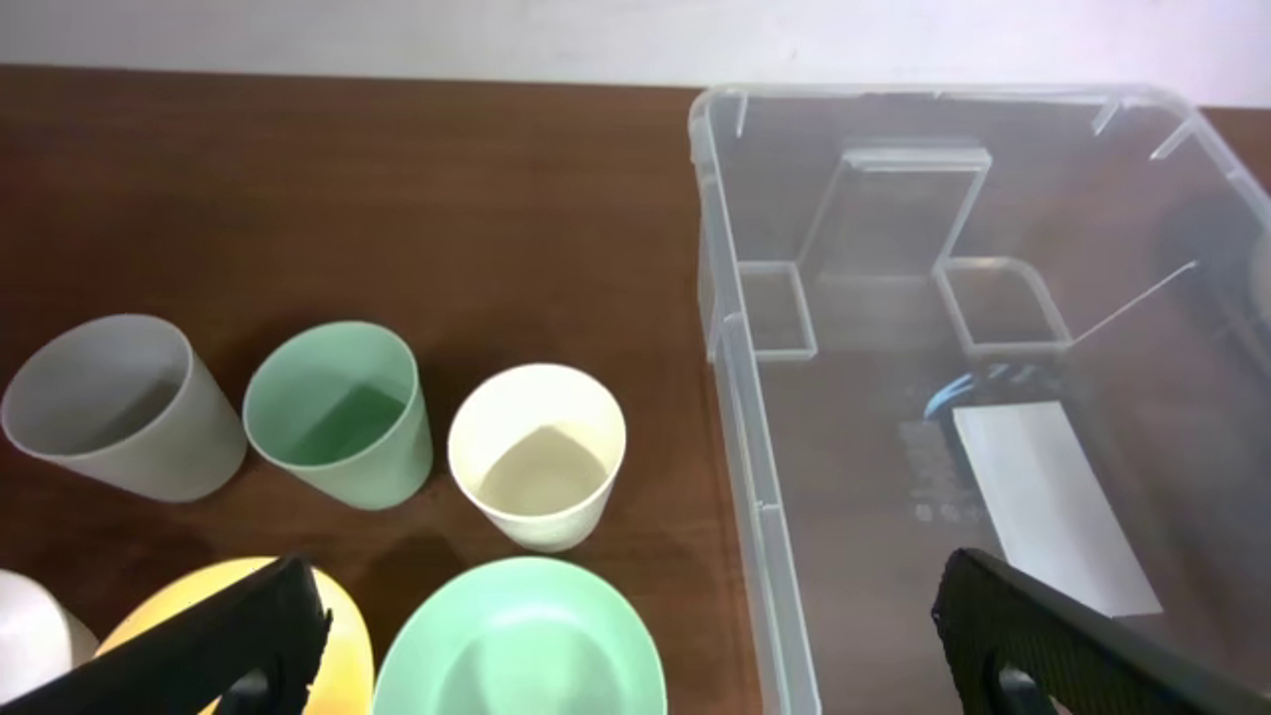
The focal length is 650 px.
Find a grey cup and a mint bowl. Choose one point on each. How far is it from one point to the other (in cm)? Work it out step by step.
Grey cup: at (120, 406), depth ≈ 33.6 cm
Mint bowl: at (521, 636), depth ≈ 31.5 cm
Gap in the image plane ≈ 24.3 cm
Depth gap = 33.6 − 31.5 = 2.1 cm
Total distance = √(gap in the image plane² + depth gap²) = √(24.3² + 2.1²) = 24.4 cm
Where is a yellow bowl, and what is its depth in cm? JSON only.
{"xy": [346, 652], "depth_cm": 29.4}
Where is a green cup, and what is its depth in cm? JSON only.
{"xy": [342, 414], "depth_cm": 35.5}
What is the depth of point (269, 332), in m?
0.413
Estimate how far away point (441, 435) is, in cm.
37.8
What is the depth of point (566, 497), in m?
0.355
